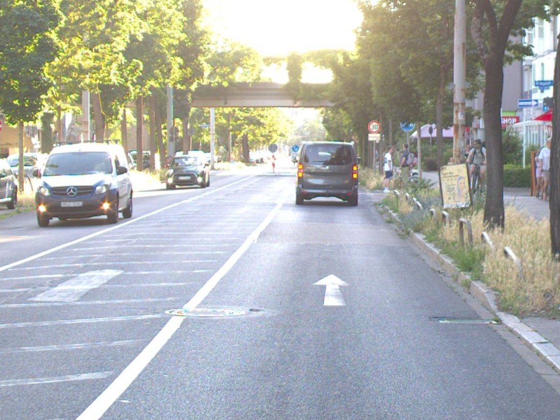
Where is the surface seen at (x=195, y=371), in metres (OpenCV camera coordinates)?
(-0.59, 1.14, 12.47)

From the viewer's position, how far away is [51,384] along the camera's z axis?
11.6m

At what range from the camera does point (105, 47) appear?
64448mm

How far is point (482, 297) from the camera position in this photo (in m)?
19.9

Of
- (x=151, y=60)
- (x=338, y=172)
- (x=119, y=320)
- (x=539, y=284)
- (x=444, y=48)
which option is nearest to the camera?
(x=119, y=320)

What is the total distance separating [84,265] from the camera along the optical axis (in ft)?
79.3

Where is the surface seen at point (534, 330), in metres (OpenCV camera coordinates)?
(2.28, 1.07, 15.74)

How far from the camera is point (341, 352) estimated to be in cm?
1385

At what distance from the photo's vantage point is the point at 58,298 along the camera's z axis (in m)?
18.7

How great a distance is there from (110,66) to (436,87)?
2647cm

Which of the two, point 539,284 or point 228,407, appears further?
point 539,284

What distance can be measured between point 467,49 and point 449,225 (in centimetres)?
787

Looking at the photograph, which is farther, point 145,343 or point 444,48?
point 444,48

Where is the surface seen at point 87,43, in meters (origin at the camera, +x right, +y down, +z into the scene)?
(-7.07, -6.07, 64.82)

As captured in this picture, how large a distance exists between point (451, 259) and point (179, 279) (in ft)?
20.9

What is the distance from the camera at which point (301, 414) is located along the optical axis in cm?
1035

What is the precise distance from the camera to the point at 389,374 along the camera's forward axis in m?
12.5

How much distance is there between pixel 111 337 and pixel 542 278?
5528 millimetres

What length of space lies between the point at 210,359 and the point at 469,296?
708 centimetres

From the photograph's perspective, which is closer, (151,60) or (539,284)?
(539,284)

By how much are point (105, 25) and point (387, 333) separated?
167 ft

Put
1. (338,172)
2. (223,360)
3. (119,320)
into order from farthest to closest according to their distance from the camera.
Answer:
1. (338,172)
2. (119,320)
3. (223,360)

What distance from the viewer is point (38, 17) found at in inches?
2067
